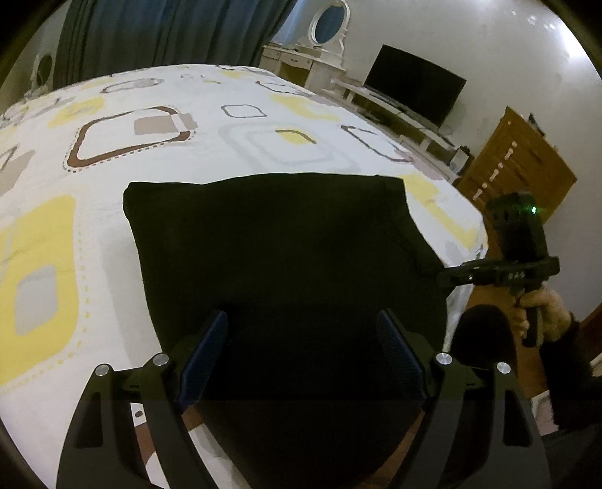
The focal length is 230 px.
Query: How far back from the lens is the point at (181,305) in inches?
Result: 4.8 inches.
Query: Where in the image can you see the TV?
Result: (414,82)
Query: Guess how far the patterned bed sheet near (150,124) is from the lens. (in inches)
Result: 13.2 inches.
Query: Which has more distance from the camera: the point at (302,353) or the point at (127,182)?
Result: The point at (127,182).
